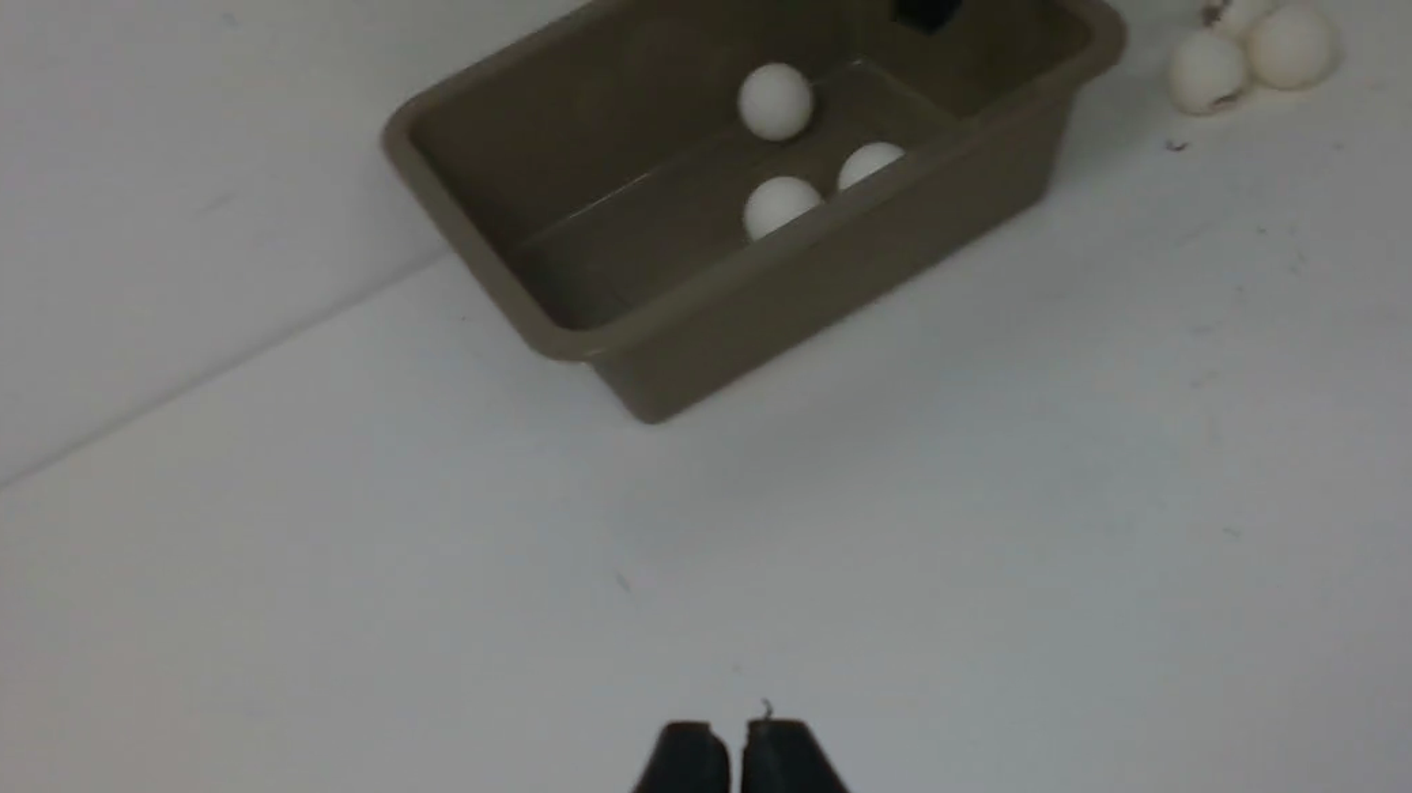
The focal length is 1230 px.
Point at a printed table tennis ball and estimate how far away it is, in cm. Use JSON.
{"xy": [776, 99], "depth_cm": 64.5}
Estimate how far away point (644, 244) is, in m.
0.649
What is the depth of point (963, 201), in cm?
56.3
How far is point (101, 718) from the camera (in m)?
0.537
